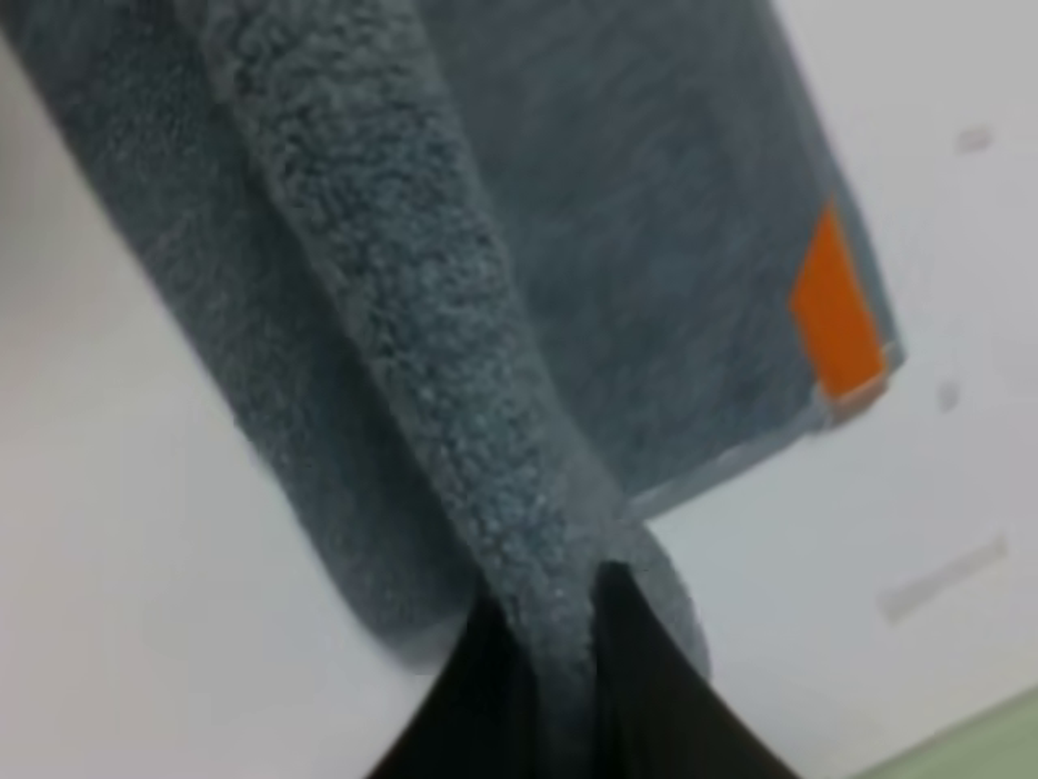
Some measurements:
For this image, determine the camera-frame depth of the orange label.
262 millimetres.
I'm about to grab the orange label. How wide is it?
19 millimetres.
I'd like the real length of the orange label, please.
42 millimetres.
